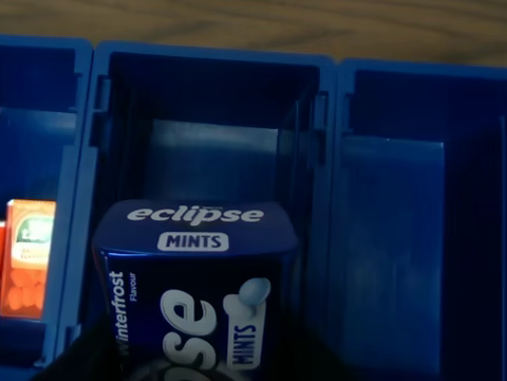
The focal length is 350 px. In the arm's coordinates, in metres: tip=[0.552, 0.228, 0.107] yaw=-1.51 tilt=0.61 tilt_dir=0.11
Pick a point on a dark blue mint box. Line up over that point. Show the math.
Dark blue mint box: at (191, 286)
Spot straight below the gripper: (207, 300)
Error right in the picture ≈ -0.001 m
Error up in the picture ≈ 0.010 m
Picture right, in the arm's axes = (cos(yaw), sin(yaw)) = (cos(-1.51), sin(-1.51)) = (0.061, -0.998)
Picture up, in the arm's axes = (-sin(yaw), cos(yaw)) = (0.998, 0.061)
Move = error right × picture right + error up × picture up = -0.001 × (0.061, -0.998) + 0.010 × (0.998, 0.061) = (0.010, 0.002) m
New position = tip + move = (0.552, 0.228) + (0.010, 0.002) = (0.562, 0.230) m
Length of the move = √(0.010² + 0.002²) = 0.010 m
Lined up before the move (within 0.02 m)? 0.010 < 0.02, so yes
